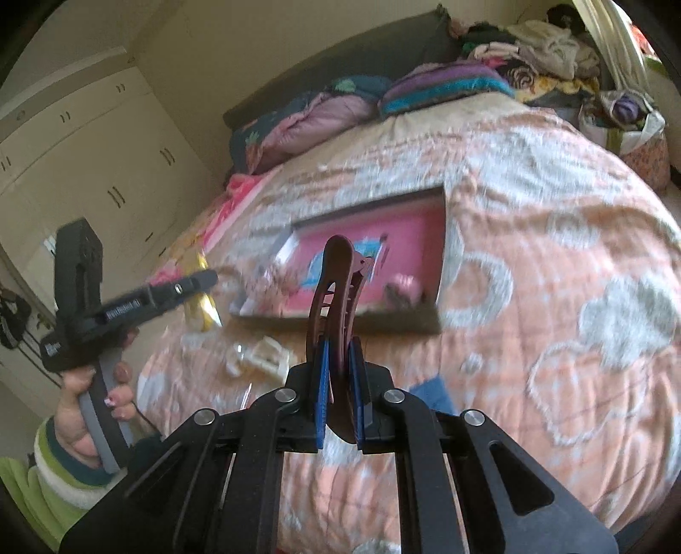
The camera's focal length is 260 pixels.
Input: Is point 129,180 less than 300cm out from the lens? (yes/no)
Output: yes
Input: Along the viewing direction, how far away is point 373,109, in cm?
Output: 112.5cm
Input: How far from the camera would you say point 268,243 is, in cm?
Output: 57.4cm
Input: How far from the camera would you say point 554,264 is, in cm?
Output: 20.0cm
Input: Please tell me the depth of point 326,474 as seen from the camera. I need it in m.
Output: 0.183m
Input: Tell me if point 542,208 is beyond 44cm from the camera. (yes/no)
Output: no
